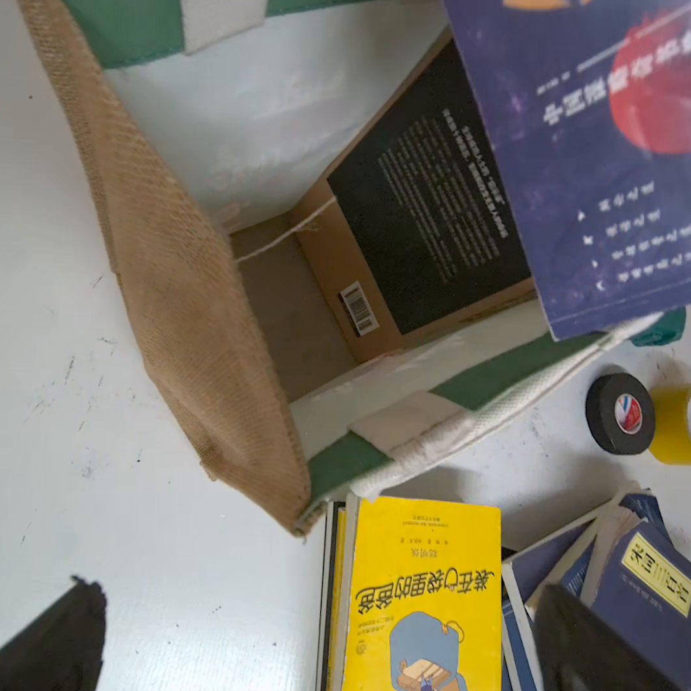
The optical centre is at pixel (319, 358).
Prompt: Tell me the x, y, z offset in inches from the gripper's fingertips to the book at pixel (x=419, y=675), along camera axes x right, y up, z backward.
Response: 3.0, -7.0, -9.5

